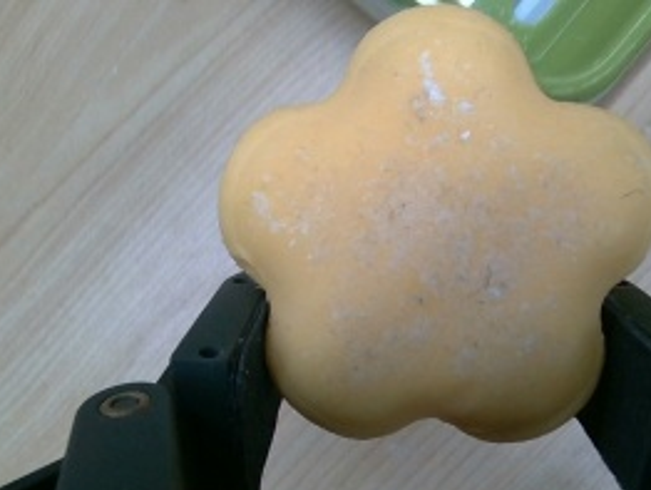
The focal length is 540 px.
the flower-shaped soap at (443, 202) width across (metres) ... 0.064
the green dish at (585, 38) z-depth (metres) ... 0.141
